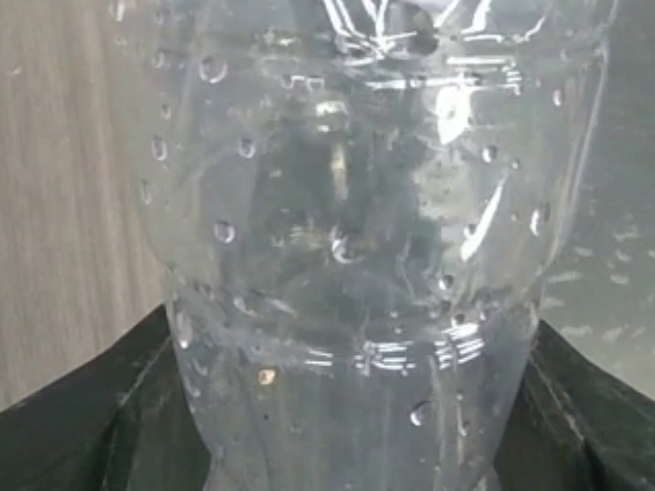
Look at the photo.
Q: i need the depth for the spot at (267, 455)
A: 9.1cm.
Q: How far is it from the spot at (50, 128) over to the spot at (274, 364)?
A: 27.4cm.
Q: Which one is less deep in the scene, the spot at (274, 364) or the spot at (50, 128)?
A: The spot at (274, 364).
